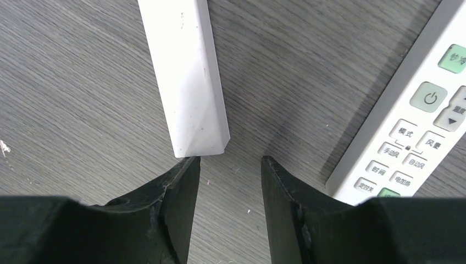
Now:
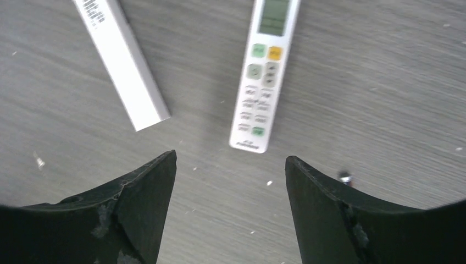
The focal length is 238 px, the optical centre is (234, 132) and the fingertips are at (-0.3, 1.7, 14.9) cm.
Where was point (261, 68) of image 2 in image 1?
[446, 94]
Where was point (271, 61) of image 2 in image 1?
out of view
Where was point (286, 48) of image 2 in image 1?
out of view
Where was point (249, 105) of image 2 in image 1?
[393, 153]
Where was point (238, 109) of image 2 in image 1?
[368, 156]
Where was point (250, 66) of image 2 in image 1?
[428, 85]
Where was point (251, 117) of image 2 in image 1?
[388, 172]
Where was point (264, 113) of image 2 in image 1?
[414, 171]
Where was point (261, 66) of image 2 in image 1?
[447, 90]
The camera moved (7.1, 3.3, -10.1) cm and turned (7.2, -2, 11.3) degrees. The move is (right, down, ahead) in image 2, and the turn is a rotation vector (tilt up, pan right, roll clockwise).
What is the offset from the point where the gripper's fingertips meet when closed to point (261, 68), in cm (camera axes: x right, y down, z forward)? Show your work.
Same point in image 1: (446, 94)
Lens distortion: small
With the camera's turn undone = (446, 94) rotated by (-7.2, 2, -11.3) degrees = (447, 82)
Disparity in x = 447 - 261 = 186 px
Pixels from centre = 447 - 234 = 213 px
Depth = (focal length · move right - pixels from centre · move ahead) / disparity = (238 · 7.1 - 213 · (-10.1)) / 186 = (1689.8 - (-2151.3)) / 186 = 3841.1 / 186 = 20.7 cm
Right of the camera = (x - centre x) · depth / focal length = (261 - 234) · 20.7 / 238 = 2.3 cm
Down from the camera = (y - centre y) · depth / focal length = (68 - 132) · 20.7 / 238 = -5.6 cm
From the fingertips = (right, down, depth) - fingertips = (2.3, -5.6, 20.7) - (-0.3, 1.7, 14.9) = (2.6, -7.3, 5.8) cm
Between the fingers? no
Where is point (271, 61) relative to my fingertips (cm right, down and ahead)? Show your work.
Same point in image 1: out of view, so can't triangulate
Estimated depth ≈ 20.3 cm
Right of the camera = (x - centre x) · depth / focal length = (271 - 234) · 20.3 / 238 = 3.2 cm
Down from the camera = (y - centre y) · depth / focal length = (61 - 132) · 20.3 / 238 = -6.1 cm
From the fingertips = (right, down, depth) - fingertips = (3.2, -6.1, 20.3) - (-0.3, 1.7, 14.9) = (3.5, -7.8, 5.4) cm
Between the fingers? no
